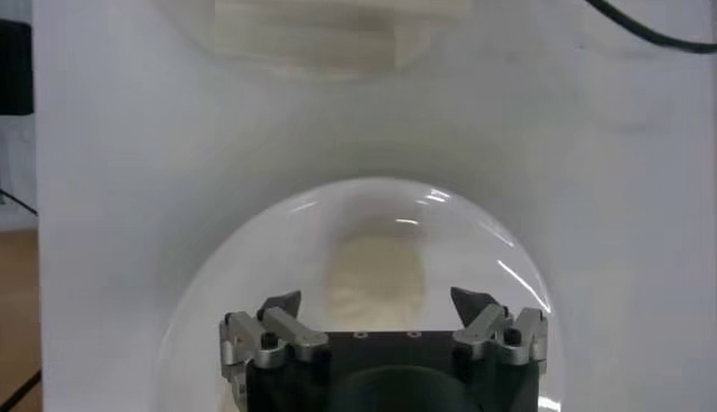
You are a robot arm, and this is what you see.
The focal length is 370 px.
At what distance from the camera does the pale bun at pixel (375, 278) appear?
29.1 centimetres, roughly.
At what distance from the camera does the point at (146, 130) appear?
26.7 centimetres, roughly.
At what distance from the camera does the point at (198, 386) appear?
25.9 centimetres, roughly.
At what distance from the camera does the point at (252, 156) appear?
28.1 centimetres, roughly.
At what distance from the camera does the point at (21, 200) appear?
71.2 centimetres, roughly.
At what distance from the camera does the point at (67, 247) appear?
25.7 centimetres, roughly.
